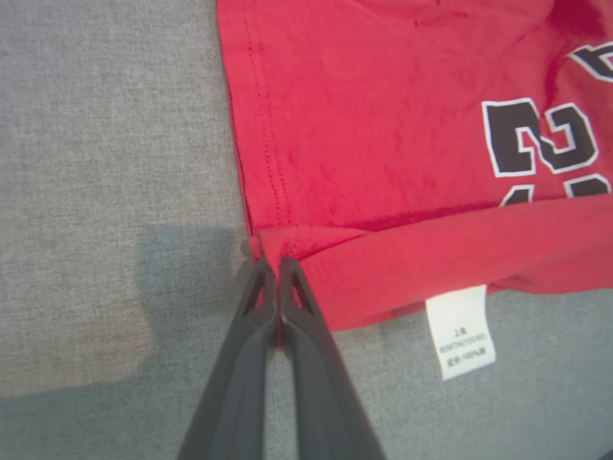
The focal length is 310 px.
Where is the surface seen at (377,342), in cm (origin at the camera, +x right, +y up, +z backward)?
(3.3, -5.3, -14.7)

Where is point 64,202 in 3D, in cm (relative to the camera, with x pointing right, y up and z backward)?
(-9.0, 1.1, -10.9)

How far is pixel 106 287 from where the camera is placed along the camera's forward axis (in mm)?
111

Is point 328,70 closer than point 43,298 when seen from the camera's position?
No

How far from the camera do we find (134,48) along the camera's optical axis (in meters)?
0.124

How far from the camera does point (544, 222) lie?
0.147 m

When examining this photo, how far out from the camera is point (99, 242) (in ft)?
0.366

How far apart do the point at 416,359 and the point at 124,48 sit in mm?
190

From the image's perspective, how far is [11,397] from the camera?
0.098m

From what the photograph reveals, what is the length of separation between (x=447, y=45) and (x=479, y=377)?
176 mm

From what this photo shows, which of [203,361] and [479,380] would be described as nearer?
[203,361]

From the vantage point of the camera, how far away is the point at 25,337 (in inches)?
3.97

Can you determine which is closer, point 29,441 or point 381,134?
point 29,441

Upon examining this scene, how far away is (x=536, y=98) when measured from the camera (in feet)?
0.612

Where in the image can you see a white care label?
(460, 331)

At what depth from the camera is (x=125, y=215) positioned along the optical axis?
116 mm

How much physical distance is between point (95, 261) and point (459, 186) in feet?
0.553

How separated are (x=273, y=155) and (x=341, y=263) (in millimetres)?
54
